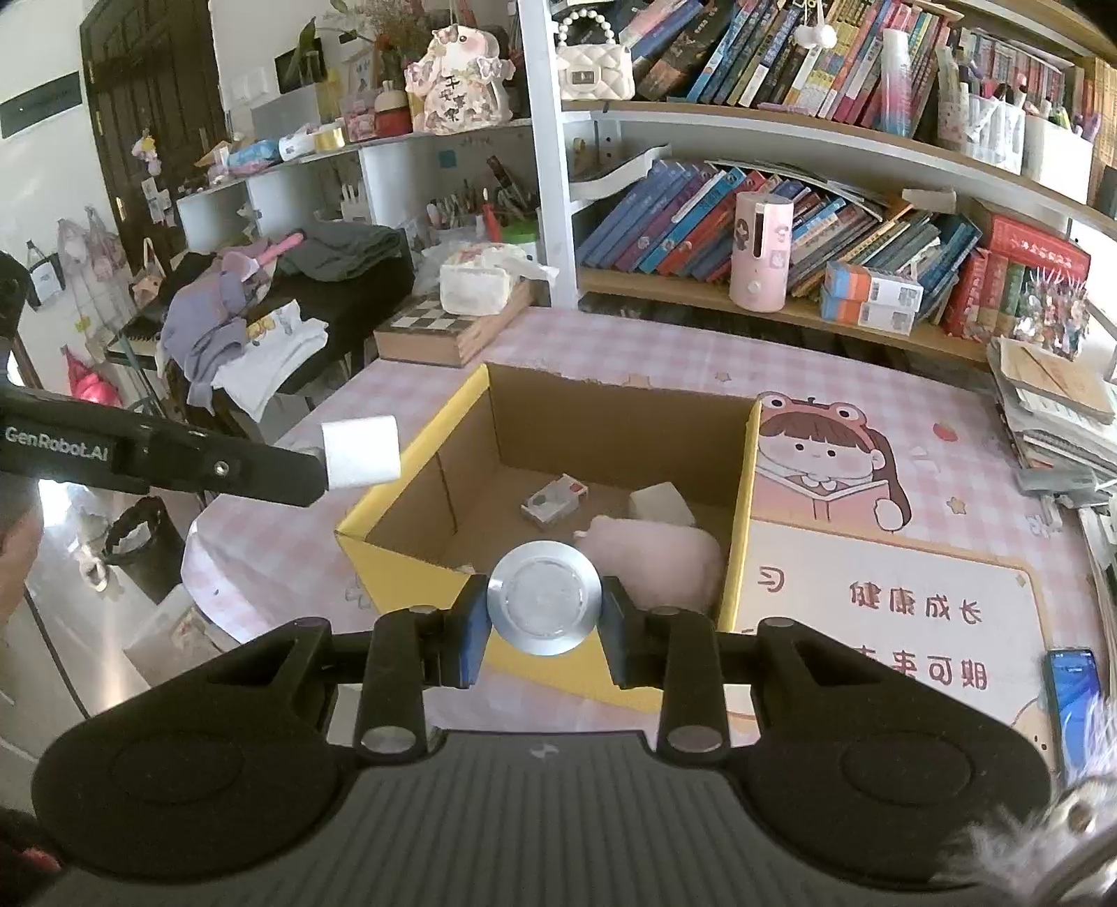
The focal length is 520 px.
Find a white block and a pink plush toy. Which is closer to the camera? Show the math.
White block: at (661, 501), depth ≈ 42.7 cm
Pink plush toy: at (661, 561), depth ≈ 33.3 cm
Compare the depths: 33.3 < 42.7
Answer: pink plush toy
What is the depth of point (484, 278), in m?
0.662
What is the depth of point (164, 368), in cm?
85.6
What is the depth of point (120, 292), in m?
1.818
